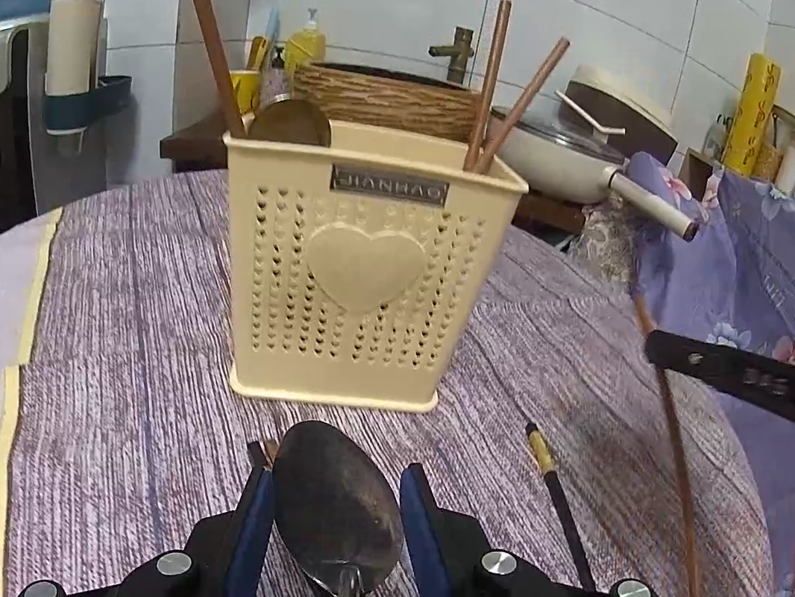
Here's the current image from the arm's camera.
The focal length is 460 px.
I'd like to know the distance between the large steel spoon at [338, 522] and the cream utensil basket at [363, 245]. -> Just about 12.8 cm.
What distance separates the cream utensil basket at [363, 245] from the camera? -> Somewhere near 21.1 cm.
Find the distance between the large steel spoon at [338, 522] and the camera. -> Maybe 14.0 cm.
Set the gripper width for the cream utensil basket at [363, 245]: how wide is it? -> 12.8 cm or so.
